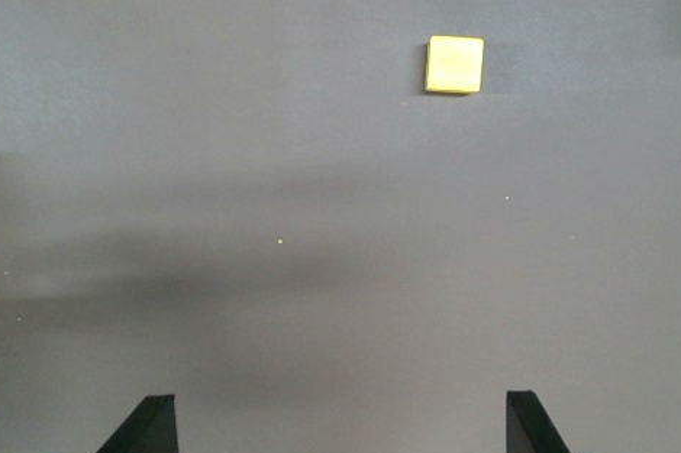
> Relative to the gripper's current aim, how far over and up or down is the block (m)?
0.086 to the right, 0.142 up
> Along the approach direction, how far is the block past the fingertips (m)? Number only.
0.385
